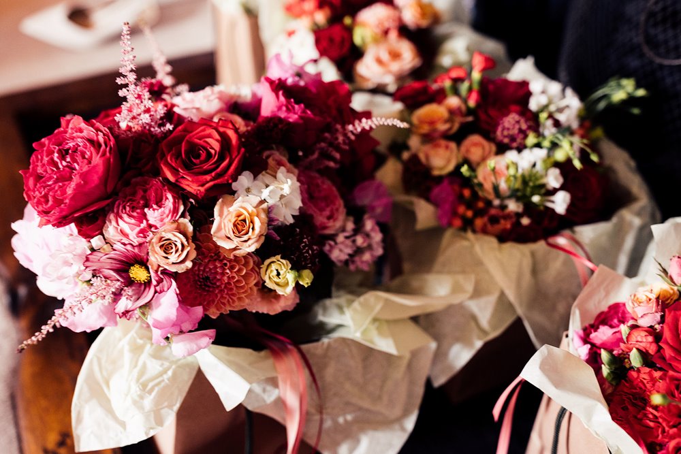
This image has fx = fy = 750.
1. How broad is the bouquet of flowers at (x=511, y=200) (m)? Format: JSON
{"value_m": 0.266}
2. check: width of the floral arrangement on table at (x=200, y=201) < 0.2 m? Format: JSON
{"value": false}
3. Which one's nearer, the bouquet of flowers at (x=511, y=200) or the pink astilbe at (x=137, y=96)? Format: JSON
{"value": "pink astilbe"}
